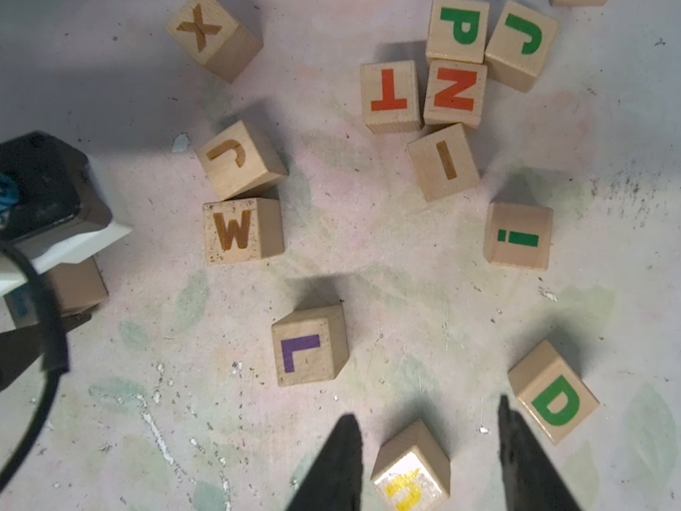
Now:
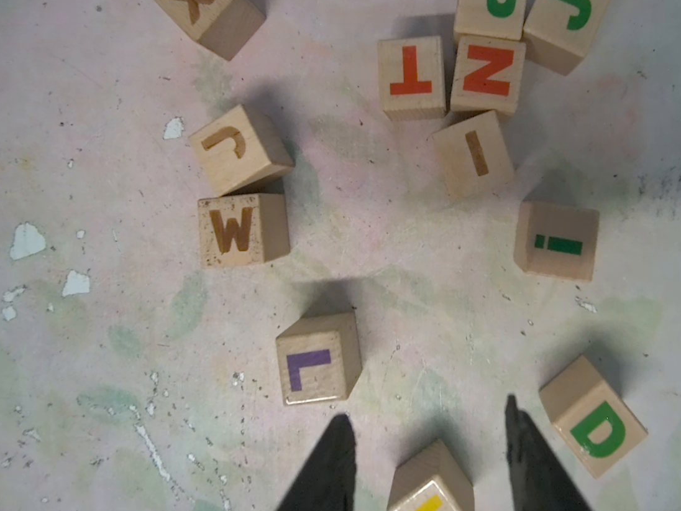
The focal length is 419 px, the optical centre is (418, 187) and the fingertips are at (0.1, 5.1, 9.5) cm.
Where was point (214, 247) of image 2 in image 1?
[217, 245]
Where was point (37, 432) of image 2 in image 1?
[51, 421]
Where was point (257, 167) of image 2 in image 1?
[255, 175]
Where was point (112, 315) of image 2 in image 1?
[122, 312]
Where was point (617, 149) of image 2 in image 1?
[572, 156]
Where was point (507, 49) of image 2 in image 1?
[471, 71]
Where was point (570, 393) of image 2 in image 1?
[532, 371]
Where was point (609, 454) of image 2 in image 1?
[565, 422]
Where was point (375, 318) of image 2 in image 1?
[361, 310]
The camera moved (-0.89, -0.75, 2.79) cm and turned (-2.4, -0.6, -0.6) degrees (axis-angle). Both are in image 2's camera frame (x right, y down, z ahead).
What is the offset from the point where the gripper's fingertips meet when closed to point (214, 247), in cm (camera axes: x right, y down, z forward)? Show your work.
Match in image 1: (217, 245)
Lens distortion: small
Corrected for the turn = (217, 245) rotated by (2.4, 0.6, 0.6) degrees = (223, 225)
Shift in y = 225 − 247 = -22 px
Pixels from centre = 225 − 187 = 38 px
Depth = (focal length × move down − pixels from centre × move ahead) ÷ shift = (419 × (-0.75) − 38 × 2.79) ÷ (-22) = (-314.25 − 106.02) ÷ (-22) = -420.27 ÷ (-22) = 19.1 cm
Right of the camera ≈ -9.3 cm
Down from the camera ≈ 2.5 cm
From the fingertips = (right, down, depth) − fingertips = (-9.3, 2.5, 19.1) − (0.1, 5.1, 9.5) = (-9.4, -2.6, 9.6) cm
Between the fingers? no
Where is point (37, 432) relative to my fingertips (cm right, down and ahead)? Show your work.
Match in image 1: (51, 421)
Lens distortion: small
Corrected for the turn = (51, 421) rotated by (2.4, 0.6, 0.6) degrees = (64, 393)
Shift in y = 393 − 432 = -39 px
Pixels from centre = 393 − 187 = 206 px
Depth = (focal length × move down − pixels from centre × move ahead) ÷ shift = (419 × (-0.75) − 206 × 2.79) ÷ (-39) = (-314.25 − 574.74) ÷ (-39) = -888.99 ÷ (-39) = 22.8 cm
Right of the camera ≈ -20.8 cm
Down from the camera ≈ 12.4 cm
From the fingertips = (right, down, depth) − fingertips = (-20.8, 12.4, 22.8) − (0.1, 5.1, 9.5) = (-20.9, 7.3, 13.3) cm
Between the fingers? no
